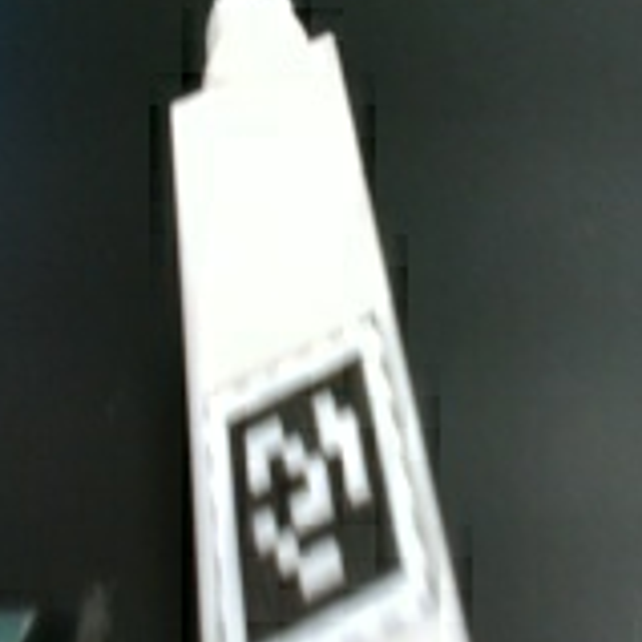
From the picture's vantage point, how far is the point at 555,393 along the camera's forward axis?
0.117 m

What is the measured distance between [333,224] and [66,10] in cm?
12.6

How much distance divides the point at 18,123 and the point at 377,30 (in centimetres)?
9.6

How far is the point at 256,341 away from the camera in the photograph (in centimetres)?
9.4

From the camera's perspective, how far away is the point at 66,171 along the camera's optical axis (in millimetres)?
163

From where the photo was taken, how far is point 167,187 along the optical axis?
0.510 ft

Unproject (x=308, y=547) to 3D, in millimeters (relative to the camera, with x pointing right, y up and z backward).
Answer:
(-2, -16, -80)

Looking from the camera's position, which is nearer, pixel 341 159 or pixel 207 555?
pixel 207 555

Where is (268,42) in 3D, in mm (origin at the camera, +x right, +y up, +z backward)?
(-10, 30, -124)

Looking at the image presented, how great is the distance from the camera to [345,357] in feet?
0.294

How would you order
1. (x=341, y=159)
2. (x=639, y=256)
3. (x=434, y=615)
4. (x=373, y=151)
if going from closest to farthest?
1. (x=434, y=615)
2. (x=341, y=159)
3. (x=639, y=256)
4. (x=373, y=151)

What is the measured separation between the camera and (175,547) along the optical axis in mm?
119

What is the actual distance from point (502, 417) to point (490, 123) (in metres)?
0.046

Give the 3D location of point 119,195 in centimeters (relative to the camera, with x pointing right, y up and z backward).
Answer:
(-4.9, 1.7, -15.7)

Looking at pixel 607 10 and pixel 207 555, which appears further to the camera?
pixel 607 10

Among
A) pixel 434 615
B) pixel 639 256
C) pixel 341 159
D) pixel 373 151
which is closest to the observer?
pixel 434 615

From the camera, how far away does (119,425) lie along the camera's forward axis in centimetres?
13.1

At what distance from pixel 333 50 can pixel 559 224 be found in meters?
0.053

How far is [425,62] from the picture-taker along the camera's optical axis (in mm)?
157

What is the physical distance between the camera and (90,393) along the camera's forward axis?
0.446ft

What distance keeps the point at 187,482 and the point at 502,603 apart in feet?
0.195

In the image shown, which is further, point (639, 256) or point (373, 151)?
point (373, 151)

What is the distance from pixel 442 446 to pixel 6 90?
135 millimetres
